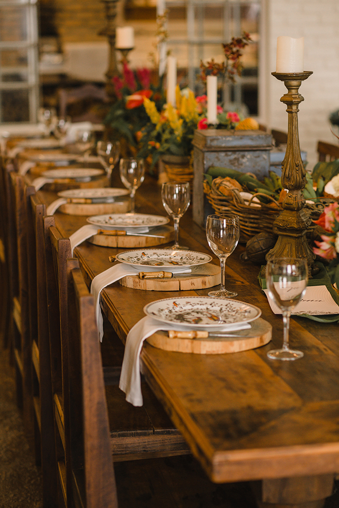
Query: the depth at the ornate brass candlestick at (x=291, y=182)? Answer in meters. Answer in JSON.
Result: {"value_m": 2.46}
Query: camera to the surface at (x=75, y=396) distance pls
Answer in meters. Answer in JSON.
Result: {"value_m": 2.45}
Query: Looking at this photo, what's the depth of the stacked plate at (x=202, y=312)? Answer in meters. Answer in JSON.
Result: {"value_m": 2.18}
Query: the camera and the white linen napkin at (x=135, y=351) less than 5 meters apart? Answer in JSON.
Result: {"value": true}
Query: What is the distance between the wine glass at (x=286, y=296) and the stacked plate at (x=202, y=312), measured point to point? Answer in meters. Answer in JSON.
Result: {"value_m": 0.25}
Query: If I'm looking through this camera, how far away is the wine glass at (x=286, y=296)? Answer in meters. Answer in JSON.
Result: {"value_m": 2.00}
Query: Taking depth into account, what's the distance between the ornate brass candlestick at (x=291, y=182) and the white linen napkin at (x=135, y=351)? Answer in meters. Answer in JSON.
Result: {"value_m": 0.68}
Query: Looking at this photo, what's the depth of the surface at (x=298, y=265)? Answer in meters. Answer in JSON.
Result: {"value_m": 2.01}
